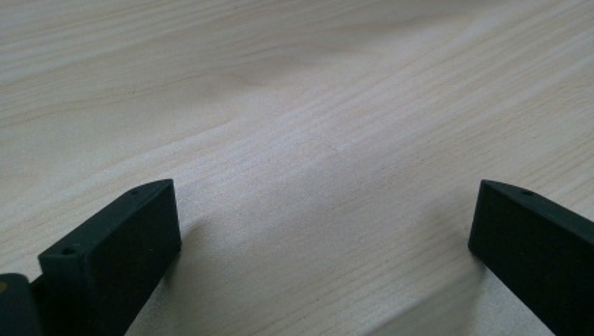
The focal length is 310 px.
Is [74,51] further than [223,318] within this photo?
Yes

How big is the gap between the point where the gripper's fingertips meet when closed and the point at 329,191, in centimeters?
0.9

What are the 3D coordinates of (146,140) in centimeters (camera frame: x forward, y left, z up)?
(13.2, 6.6, 1.2)

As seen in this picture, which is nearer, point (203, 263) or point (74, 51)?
point (203, 263)

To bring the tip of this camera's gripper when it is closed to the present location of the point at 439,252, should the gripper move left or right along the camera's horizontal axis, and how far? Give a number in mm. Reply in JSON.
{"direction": "right", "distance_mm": 42}

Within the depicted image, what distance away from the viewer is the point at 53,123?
140 millimetres

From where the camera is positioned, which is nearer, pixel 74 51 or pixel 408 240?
pixel 408 240

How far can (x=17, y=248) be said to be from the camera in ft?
0.360

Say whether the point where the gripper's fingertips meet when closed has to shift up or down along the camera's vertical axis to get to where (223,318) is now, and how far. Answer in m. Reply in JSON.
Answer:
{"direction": "down", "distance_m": 0.041}

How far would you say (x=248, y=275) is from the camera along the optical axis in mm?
105

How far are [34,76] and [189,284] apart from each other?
0.484 ft

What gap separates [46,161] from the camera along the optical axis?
13.0 cm

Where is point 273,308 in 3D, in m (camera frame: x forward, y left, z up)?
(0.100, 0.008, -0.046)

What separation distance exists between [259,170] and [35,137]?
10.4 cm

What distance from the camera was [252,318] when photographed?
98 mm

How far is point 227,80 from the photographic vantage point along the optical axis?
0.149 metres

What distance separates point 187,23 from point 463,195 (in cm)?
16.7

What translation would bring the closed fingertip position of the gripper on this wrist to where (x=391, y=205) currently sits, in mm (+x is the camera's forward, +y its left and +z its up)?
(5, -27, -7)

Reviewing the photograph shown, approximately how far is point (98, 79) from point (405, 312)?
6.74 inches

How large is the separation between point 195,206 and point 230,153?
0.088ft

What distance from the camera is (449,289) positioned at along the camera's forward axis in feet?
0.337

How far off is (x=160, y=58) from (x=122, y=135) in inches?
1.93

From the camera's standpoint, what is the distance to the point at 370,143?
0.436 ft

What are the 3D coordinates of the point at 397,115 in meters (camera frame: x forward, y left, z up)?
(0.140, -0.046, 0.024)

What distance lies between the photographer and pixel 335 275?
0.105m
